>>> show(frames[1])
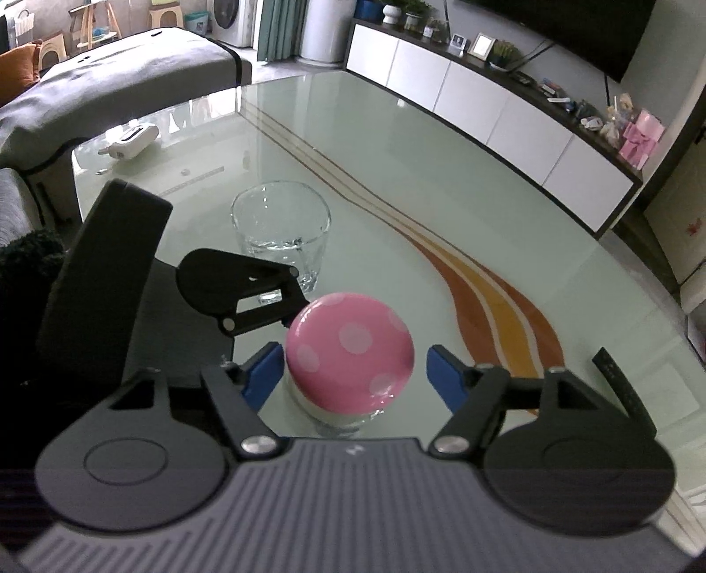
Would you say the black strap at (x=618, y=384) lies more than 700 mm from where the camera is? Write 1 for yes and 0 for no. 0
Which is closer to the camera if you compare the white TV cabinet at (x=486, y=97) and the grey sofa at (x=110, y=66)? Between the white TV cabinet at (x=486, y=97) and the grey sofa at (x=110, y=66), the one that comes first in depth is the grey sofa.
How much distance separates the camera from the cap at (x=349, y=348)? From where the picture was taken, the cap at (x=349, y=348) is about 146 mm away.
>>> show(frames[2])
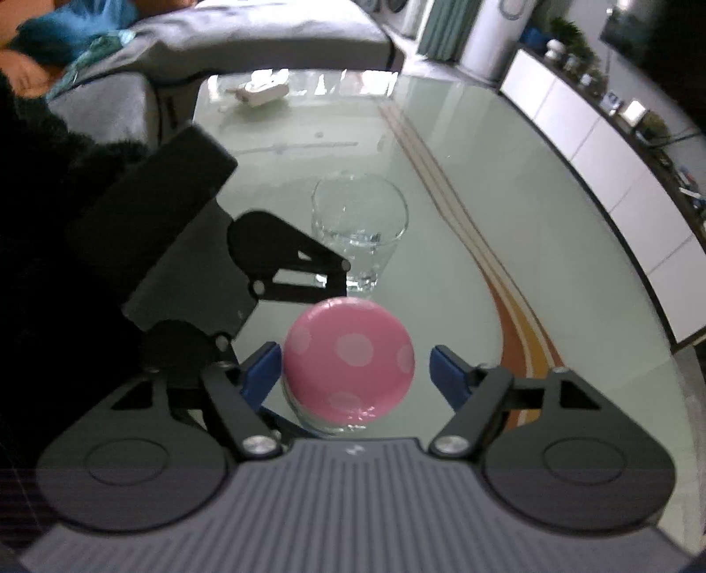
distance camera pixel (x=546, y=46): The camera sees pixel (x=546, y=46) at a depth of 1800 mm.
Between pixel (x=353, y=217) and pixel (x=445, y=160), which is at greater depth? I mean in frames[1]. Of pixel (x=353, y=217) and pixel (x=445, y=160), the more remote from the camera is pixel (x=445, y=160).
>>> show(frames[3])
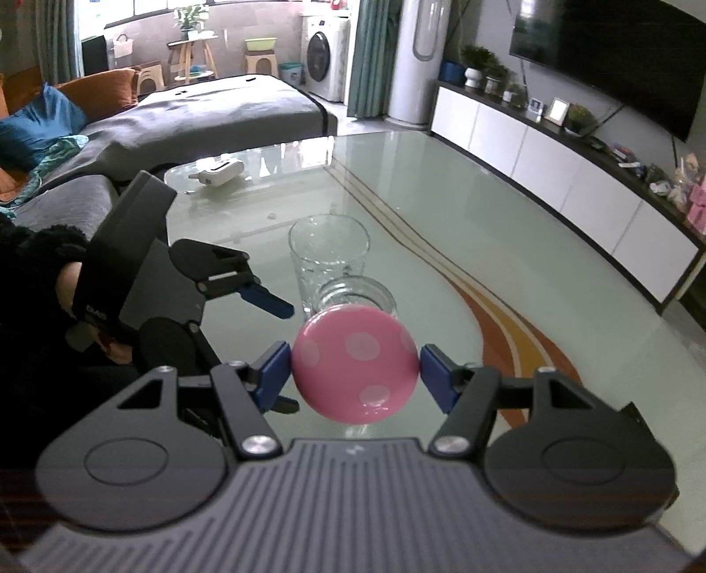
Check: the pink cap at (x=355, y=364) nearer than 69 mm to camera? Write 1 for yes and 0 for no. 0
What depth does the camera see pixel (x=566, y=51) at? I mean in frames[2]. By my estimate, pixel (x=566, y=51) is 1677 mm from the camera.
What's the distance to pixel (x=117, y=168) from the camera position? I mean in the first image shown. Pixel (x=117, y=168) appears at a camera distance of 407 mm.
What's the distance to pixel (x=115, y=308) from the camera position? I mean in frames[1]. Pixel (x=115, y=308) is at a depth of 95 mm.
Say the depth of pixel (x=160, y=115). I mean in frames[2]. Relative to the camera, pixel (x=160, y=115) sits at a depth of 850 mm.
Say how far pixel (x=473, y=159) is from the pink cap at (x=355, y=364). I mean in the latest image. The estimated distance from the pink cap at (x=355, y=364) to pixel (x=473, y=159) is 2549 mm.
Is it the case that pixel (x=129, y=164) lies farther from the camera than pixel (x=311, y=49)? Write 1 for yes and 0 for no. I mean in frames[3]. 0
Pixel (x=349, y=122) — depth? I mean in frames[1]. Pixel (x=349, y=122) appears at a camera distance of 599 mm.
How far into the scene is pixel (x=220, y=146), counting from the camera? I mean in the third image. The camera is separated from pixel (x=220, y=146) by 1034 mm.
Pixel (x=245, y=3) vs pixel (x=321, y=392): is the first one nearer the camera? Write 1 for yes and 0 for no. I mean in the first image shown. 0
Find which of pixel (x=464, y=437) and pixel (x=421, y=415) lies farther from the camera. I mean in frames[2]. Between pixel (x=464, y=437) and pixel (x=421, y=415), the greater distance from the camera belongs to pixel (x=421, y=415).
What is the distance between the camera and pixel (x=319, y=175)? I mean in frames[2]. The camera sees pixel (x=319, y=175) at a depth of 426 mm.
